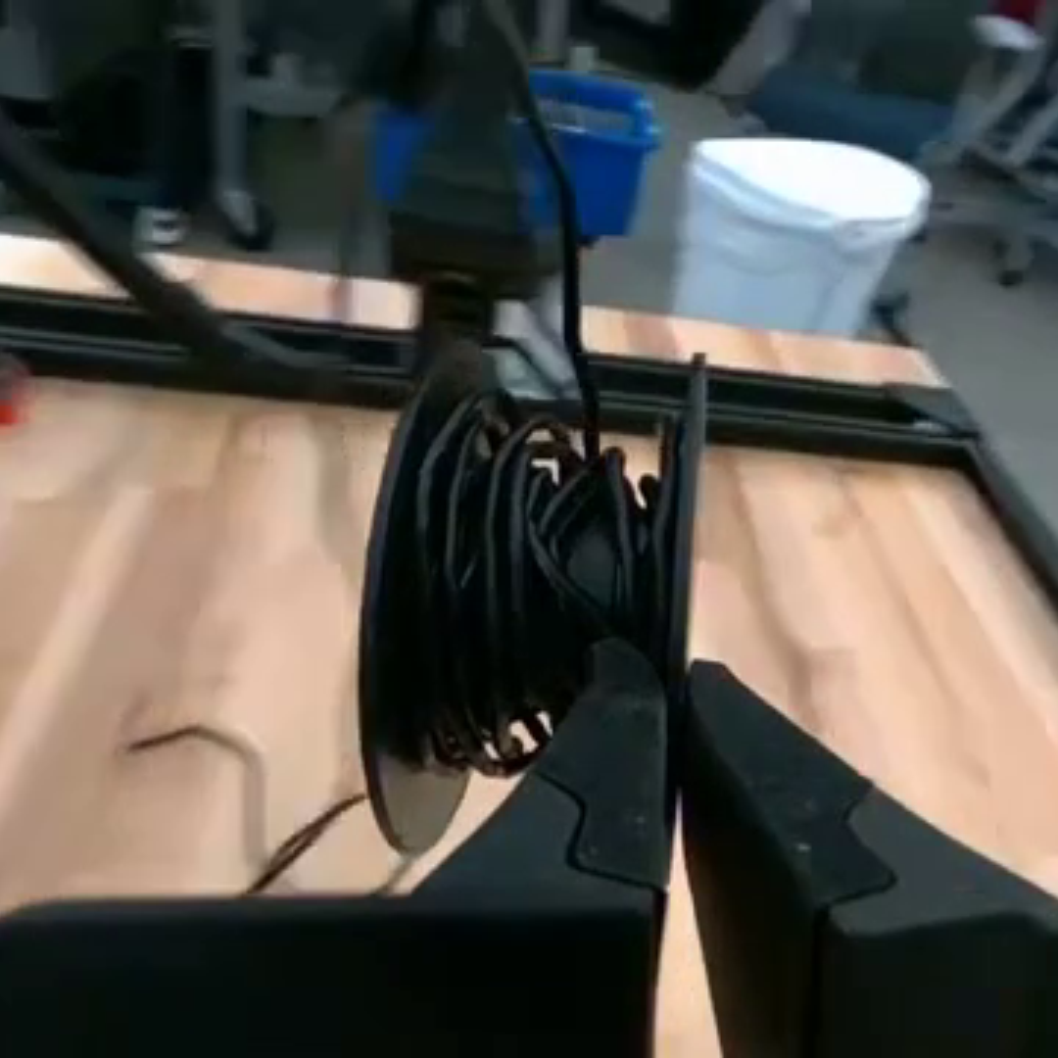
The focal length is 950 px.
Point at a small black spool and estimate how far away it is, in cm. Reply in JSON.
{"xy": [527, 548], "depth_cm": 13.1}
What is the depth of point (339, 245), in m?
2.434
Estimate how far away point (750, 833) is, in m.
0.072
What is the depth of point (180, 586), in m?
0.456
